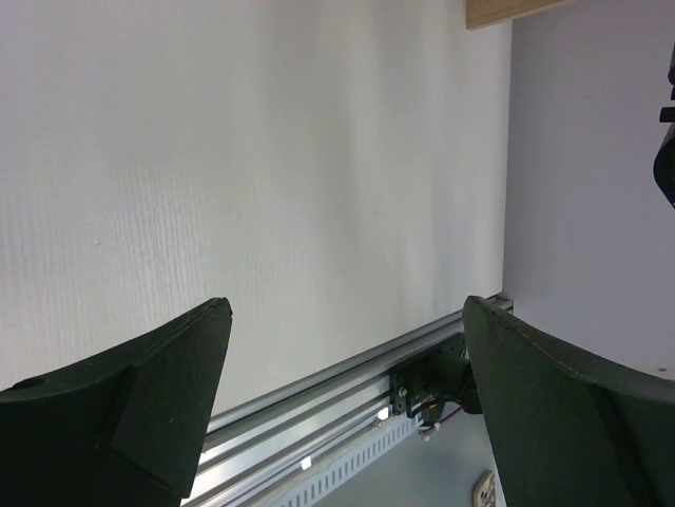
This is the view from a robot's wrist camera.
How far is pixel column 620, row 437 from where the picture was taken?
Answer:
6.3 centimeters
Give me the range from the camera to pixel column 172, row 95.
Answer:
31.8 centimeters
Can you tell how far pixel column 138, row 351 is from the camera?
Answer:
9.3 centimeters
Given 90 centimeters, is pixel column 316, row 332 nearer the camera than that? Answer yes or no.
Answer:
yes
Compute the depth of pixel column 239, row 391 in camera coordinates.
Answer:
39.0 centimeters
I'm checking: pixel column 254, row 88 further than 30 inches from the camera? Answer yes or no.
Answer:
no
